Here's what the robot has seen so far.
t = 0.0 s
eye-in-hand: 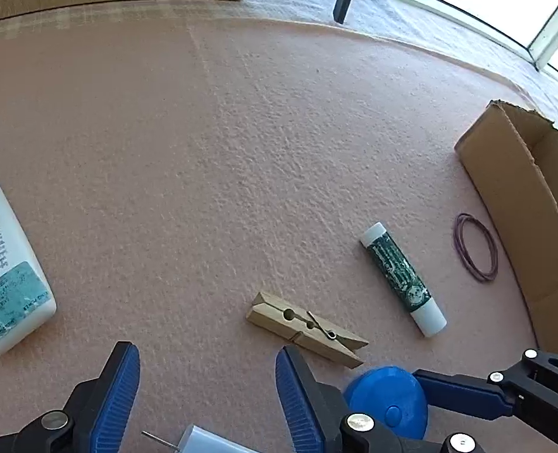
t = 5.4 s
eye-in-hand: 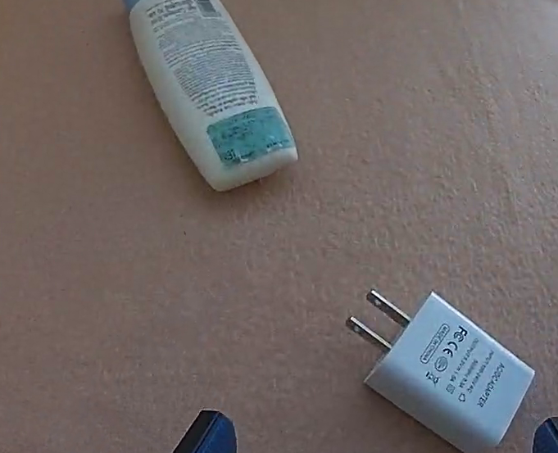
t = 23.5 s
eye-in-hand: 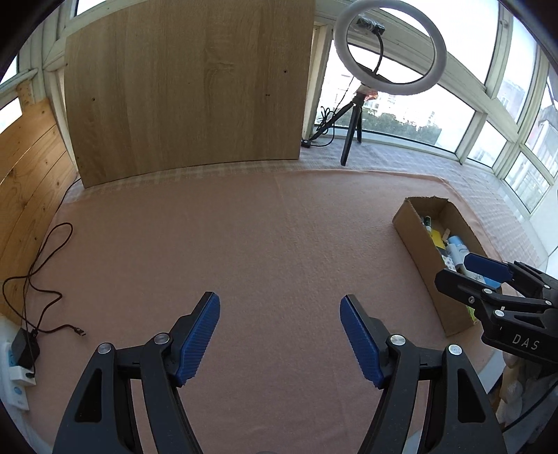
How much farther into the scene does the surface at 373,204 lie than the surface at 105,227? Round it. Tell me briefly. 11 centimeters farther.
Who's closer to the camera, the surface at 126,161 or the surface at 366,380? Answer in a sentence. It looks like the surface at 366,380 is nearer.
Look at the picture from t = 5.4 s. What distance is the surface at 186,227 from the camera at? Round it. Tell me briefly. 19 centimeters or so.
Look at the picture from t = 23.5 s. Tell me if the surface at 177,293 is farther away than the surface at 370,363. yes
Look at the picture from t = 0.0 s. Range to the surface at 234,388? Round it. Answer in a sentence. I'd say 14 centimeters.
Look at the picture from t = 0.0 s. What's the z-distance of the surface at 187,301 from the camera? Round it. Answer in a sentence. The depth is 16 centimeters.
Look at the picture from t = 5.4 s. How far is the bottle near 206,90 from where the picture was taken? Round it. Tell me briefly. Maybe 20 centimeters.
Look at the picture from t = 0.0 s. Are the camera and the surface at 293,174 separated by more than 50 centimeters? no
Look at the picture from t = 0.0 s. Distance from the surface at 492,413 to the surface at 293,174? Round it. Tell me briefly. Estimated: 17 centimeters.
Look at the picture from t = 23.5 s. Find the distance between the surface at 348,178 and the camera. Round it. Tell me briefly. Close to 46 centimeters.
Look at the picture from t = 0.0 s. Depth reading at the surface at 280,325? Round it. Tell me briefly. Approximately 16 centimeters.
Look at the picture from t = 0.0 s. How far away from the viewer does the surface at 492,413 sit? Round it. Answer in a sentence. The surface at 492,413 sits about 13 centimeters away.
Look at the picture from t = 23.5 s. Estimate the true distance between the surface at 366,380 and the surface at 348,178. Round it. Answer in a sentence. That's roughly 40 centimeters.
